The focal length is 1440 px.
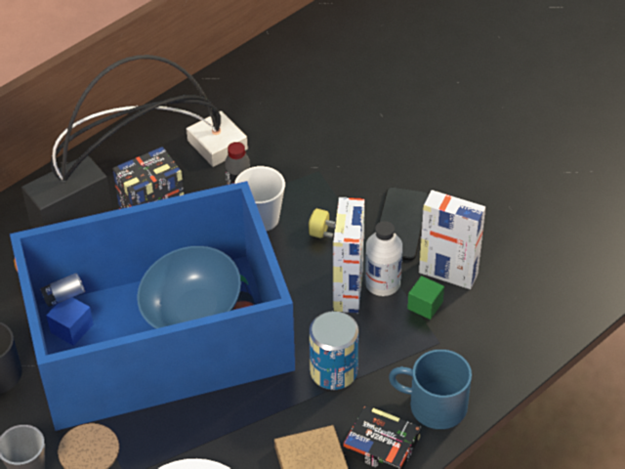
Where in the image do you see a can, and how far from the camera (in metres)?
(333, 350), 2.159 metres

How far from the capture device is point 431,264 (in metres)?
2.365

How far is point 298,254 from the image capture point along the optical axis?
2.422 metres

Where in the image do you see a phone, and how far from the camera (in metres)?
(405, 217), 2.462 metres

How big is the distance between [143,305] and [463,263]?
1.697ft

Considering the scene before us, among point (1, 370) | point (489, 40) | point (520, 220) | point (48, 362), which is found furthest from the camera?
point (489, 40)

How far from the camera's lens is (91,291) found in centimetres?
236.8

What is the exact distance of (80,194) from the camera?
2403 mm

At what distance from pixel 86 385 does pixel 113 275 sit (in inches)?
10.54

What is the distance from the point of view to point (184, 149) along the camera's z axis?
8.488ft

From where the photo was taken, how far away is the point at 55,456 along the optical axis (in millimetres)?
2168

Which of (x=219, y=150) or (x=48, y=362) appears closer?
(x=48, y=362)

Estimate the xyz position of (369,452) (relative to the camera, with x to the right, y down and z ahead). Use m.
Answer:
(0.084, 0.322, 2.130)

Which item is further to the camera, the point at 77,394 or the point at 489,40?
the point at 489,40

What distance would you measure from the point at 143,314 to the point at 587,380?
1.233 metres

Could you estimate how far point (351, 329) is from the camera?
2.179 metres

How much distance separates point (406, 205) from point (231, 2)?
20.87 inches

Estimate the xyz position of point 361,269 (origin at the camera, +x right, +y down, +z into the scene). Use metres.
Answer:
(0.080, 0.057, 2.356)

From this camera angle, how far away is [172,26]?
8.525ft
